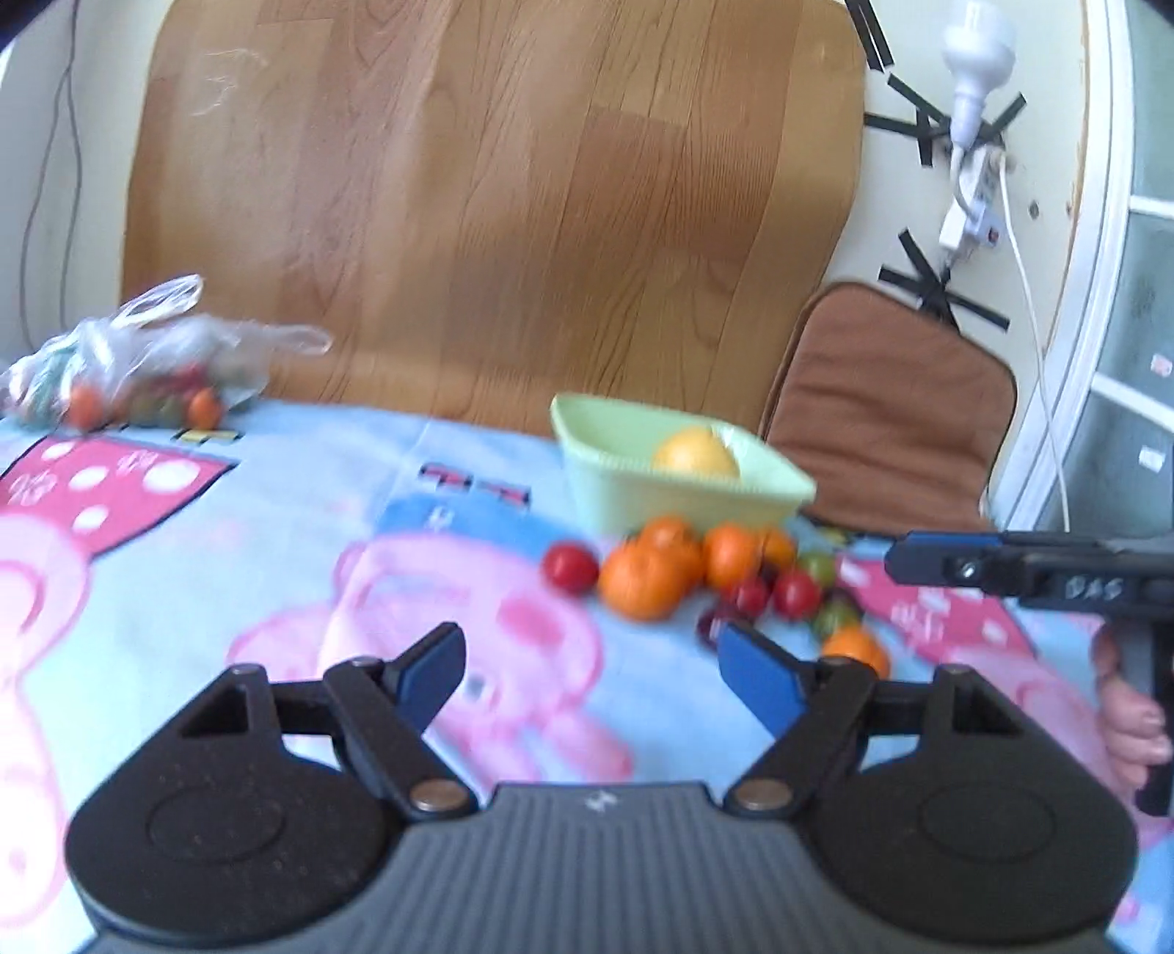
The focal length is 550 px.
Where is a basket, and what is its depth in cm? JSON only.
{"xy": [683, 491], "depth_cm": 31.7}
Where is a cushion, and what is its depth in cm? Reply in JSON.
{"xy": [896, 412], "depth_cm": 55.7}
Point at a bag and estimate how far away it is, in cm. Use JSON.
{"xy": [140, 368], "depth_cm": 30.2}
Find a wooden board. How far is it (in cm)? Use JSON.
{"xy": [500, 206], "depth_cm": 43.2}
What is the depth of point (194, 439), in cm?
32.1
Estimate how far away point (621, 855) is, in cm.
4.8
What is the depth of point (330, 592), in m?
0.227
